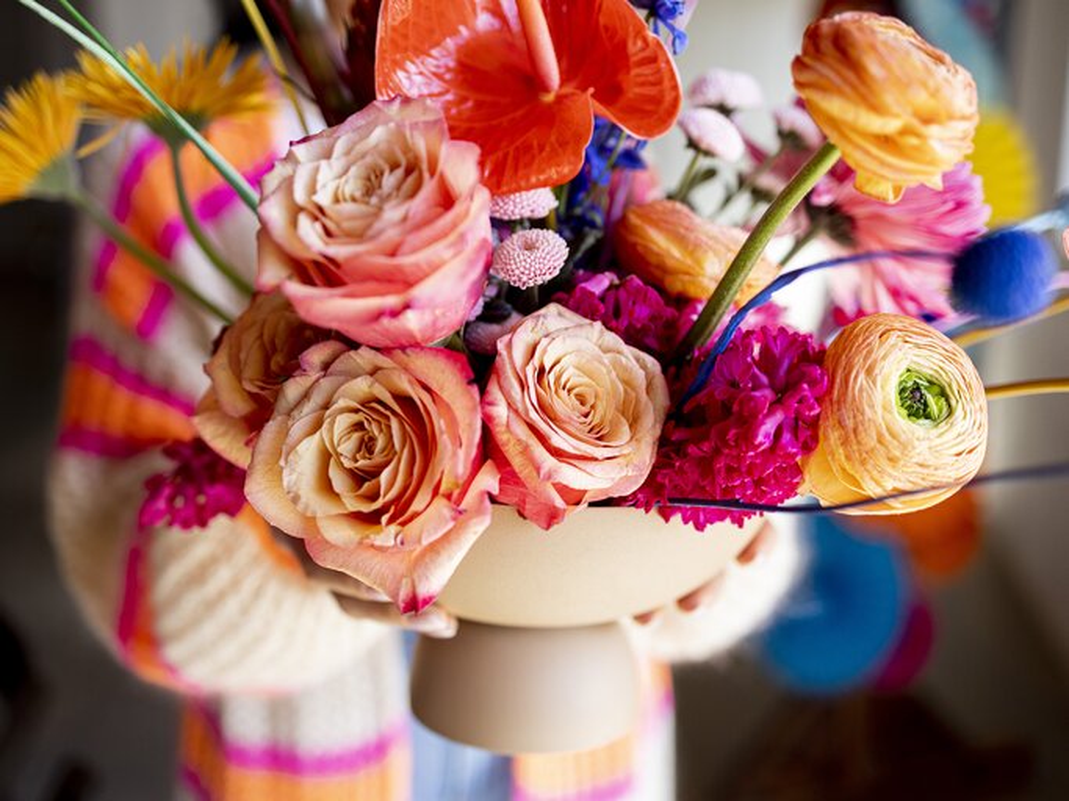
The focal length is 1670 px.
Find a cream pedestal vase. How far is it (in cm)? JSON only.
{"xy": [556, 626], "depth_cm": 85.3}
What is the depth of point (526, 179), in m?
0.724
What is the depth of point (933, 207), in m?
0.773
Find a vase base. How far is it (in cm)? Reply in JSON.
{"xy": [528, 687], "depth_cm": 86.6}
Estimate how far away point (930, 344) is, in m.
0.711
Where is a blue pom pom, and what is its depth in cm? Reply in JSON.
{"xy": [1005, 276], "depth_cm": 68.0}
